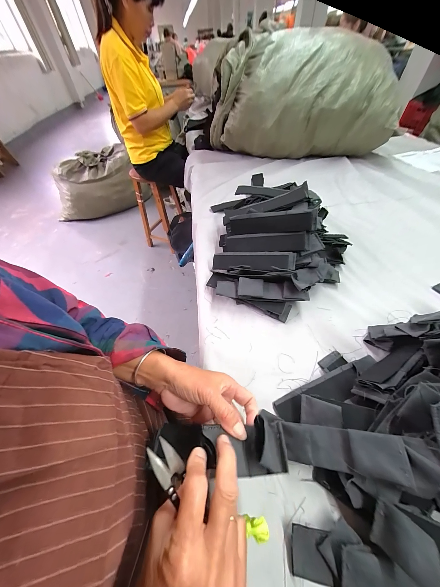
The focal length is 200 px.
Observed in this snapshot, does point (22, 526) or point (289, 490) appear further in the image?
point (289, 490)

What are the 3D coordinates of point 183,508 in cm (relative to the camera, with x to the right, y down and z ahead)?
(-2.7, 16.3, 15.3)

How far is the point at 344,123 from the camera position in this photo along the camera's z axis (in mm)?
872

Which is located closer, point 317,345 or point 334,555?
point 334,555

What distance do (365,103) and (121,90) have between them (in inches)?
43.19

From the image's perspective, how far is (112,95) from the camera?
101.3cm

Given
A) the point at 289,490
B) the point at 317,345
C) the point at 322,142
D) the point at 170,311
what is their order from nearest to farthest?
the point at 289,490
the point at 317,345
the point at 322,142
the point at 170,311

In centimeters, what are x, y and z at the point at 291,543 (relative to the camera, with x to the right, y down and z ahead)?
(8.5, 29.7, 24.0)

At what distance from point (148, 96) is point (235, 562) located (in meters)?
1.595

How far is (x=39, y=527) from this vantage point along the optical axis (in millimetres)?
125

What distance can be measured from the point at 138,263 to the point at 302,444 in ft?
5.613

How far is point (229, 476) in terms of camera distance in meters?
0.172

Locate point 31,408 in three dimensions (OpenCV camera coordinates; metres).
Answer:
(-0.127, 0.077, 0.136)

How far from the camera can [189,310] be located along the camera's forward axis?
134.9 centimetres

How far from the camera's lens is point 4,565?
0.111 m

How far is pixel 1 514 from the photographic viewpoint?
11.4 cm

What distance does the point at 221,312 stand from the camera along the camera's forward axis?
45.5 cm

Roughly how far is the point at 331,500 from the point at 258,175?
0.881 metres

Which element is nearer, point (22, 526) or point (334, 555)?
point (22, 526)

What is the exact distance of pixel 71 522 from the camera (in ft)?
0.442

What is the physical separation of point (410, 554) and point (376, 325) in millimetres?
317

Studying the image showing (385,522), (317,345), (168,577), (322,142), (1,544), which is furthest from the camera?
(322,142)
